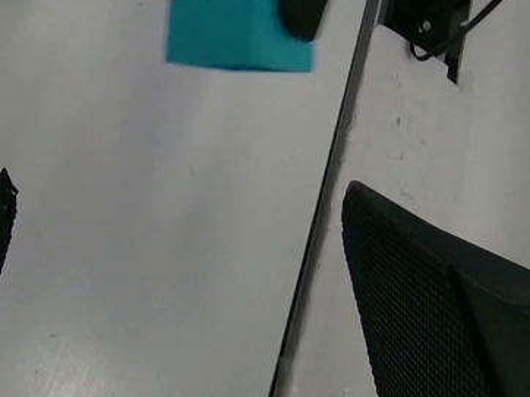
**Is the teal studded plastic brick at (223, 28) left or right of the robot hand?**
Right.

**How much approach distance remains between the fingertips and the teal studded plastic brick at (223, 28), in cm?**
About 3.4 cm.

